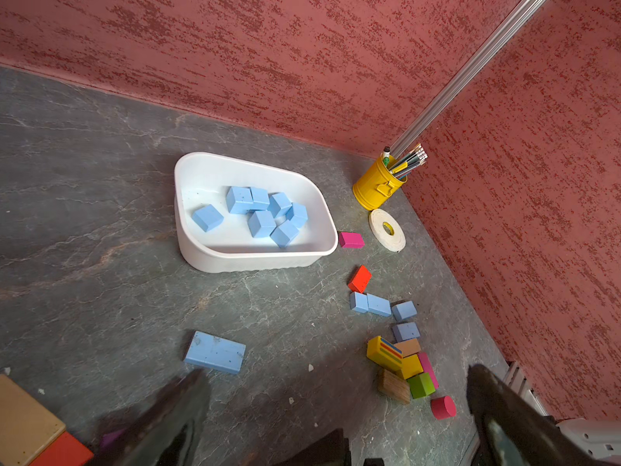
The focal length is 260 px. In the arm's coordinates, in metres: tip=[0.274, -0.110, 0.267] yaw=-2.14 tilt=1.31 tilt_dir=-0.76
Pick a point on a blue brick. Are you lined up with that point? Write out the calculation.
Blue brick: at (262, 225)
Where the gripper would land if lowered straight down: (180, 457)
Gap right in the image ≈ 0.010 m
Gap up in the image ≈ 0.264 m
Image right, in the arm's axes = (cos(yaw), sin(yaw)) = (cos(-2.14), sin(-2.14)) = (-0.539, -0.842)
Image up, in the arm's axes = (-sin(yaw), cos(yaw)) = (0.842, -0.539)
Move = gap right · image right + gap up · image up = 0.010 · (-0.539, -0.842) + 0.264 · (0.842, -0.539) = (0.217, -0.151) m
Goal = tip + move = (0.274, -0.110) + (0.217, -0.151) = (0.491, -0.261) m
Length of the move = √(0.217² + (-0.151)²) = 0.264 m
Lined up (within 0.02 m)? 0.264 ≥ 0.02, so no
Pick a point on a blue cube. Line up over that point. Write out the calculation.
Blue cube: at (239, 198)
Where the gripper would land if lowered straight down: (180, 457)
Gap right in the image ≈ -0.037 m, ignoring height (the point only appears right of the landing spot because of the viewpoint)
Gap up in the image ≈ 0.295 m
Image right, in the arm's axes = (cos(yaw), sin(yaw)) = (cos(-2.14), sin(-2.14)) = (-0.539, -0.842)
Image up, in the arm's axes = (-sin(yaw), cos(yaw)) = (0.842, -0.539)
Move = gap right · image right + gap up · image up = -0.037 · (-0.539, -0.842) + 0.295 · (0.842, -0.539) = (0.268, -0.128) m
Goal = tip + move = (0.274, -0.110) + (0.268, -0.128) = (0.542, -0.238) m
Length of the move = √(0.268² + (-0.128)²) = 0.297 m
Already lined up (within 0.02 m)? 0.297 ≥ 0.02, so no
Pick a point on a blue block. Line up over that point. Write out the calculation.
Blue block: at (218, 353)
Where the gripper would land if lowered straight down: (180, 457)
Gap right in the image ≈ 0.004 m
Gap up in the image ≈ 0.086 m
Image right, in the arm's axes = (cos(yaw), sin(yaw)) = (cos(-2.14), sin(-2.14)) = (-0.539, -0.842)
Image up, in the arm's axes = (-sin(yaw), cos(yaw)) = (0.842, -0.539)
Move = gap right · image right + gap up · image up = 0.004 · (-0.539, -0.842) + 0.086 · (0.842, -0.539) = (0.070, -0.050) m
Goal = tip + move = (0.274, -0.110) + (0.070, -0.050) = (0.344, -0.160) m
Length of the move = √(0.070² + (-0.050)²) = 0.086 m
Already lined up (within 0.02 m)? 0.086 ≥ 0.02, so no
